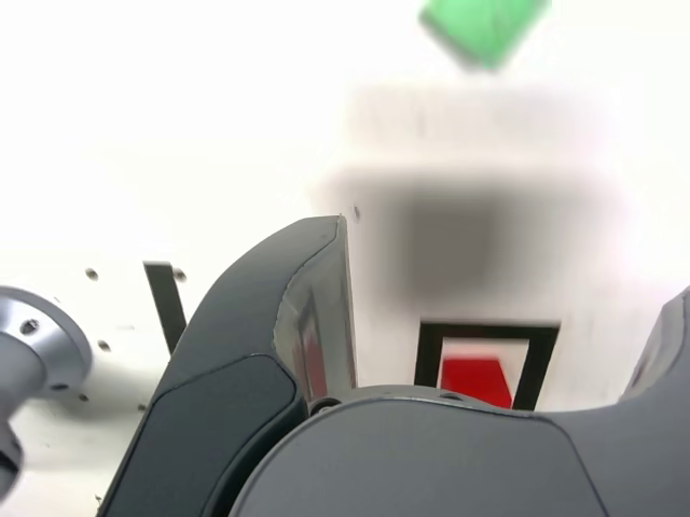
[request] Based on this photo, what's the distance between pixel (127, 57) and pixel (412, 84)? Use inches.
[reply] 6.0
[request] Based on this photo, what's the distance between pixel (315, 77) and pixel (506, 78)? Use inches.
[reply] 3.9
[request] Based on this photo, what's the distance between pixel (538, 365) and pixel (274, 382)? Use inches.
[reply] 11.5
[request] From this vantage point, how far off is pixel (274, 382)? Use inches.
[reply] 2.7
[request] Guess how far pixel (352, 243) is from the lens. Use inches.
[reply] 10.6
